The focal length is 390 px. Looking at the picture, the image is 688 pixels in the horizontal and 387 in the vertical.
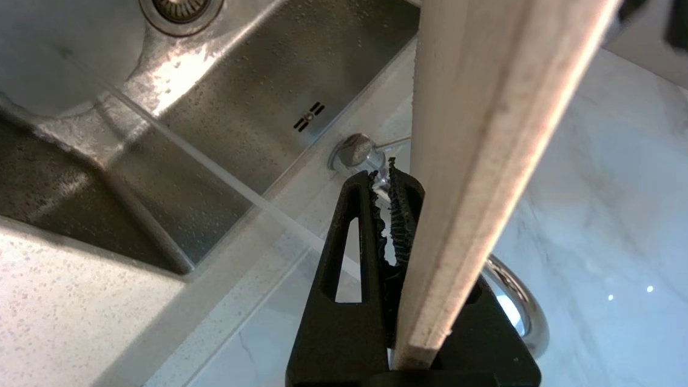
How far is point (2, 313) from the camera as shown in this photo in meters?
0.271

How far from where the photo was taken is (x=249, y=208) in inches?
18.38

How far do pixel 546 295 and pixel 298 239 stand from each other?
0.330 metres

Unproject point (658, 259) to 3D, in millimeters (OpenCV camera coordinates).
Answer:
(407, 85, 497)

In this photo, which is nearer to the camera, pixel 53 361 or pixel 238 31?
pixel 53 361

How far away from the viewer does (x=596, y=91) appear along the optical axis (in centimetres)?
59.6

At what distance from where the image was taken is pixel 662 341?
1.514 feet

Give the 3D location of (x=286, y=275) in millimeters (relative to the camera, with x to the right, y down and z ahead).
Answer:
(-78, 110, 527)

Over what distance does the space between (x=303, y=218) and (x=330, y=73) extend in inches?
7.67

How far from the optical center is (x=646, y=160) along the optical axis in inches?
21.57

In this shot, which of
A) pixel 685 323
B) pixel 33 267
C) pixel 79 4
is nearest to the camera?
pixel 33 267

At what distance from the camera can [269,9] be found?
1.823 feet

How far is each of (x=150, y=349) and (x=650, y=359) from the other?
592mm

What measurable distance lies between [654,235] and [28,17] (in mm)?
736

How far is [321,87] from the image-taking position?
0.516 m

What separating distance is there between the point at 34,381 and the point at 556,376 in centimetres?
53.4

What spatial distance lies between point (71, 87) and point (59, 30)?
0.196 feet

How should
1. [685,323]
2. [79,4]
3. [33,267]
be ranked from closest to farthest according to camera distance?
[33,267] < [79,4] < [685,323]

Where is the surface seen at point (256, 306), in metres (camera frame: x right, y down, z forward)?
(-0.116, 0.149, 0.515)

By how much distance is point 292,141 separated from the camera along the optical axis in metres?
0.492

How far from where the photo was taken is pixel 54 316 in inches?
12.22

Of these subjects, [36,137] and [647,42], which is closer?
[36,137]
